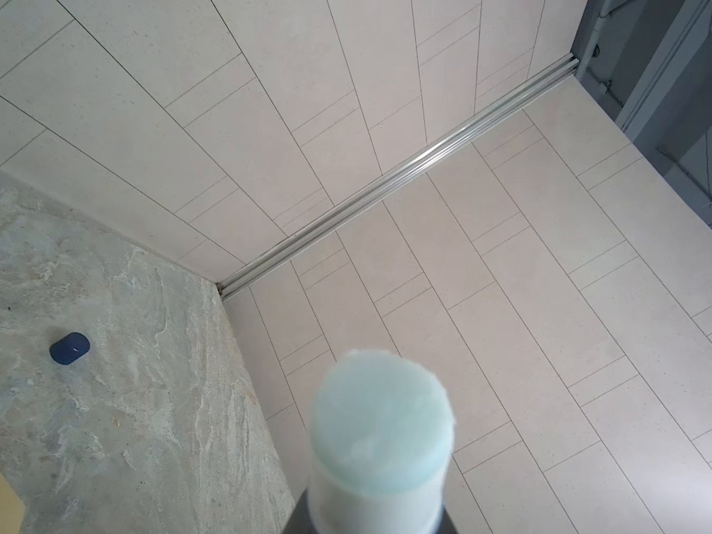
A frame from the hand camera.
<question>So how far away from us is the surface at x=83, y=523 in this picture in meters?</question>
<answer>Estimated at 0.311 m.</answer>
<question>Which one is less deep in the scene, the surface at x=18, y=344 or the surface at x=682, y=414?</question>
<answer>The surface at x=18, y=344 is nearer.</answer>
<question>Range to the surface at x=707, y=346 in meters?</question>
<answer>Roughly 0.616 m from the viewpoint.</answer>
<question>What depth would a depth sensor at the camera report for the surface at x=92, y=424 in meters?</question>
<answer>0.375 m, roughly.</answer>
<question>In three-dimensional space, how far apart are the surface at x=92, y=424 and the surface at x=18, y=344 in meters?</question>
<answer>It's about 0.104 m.</answer>
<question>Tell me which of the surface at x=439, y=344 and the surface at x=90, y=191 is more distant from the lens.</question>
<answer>Probably the surface at x=439, y=344.</answer>
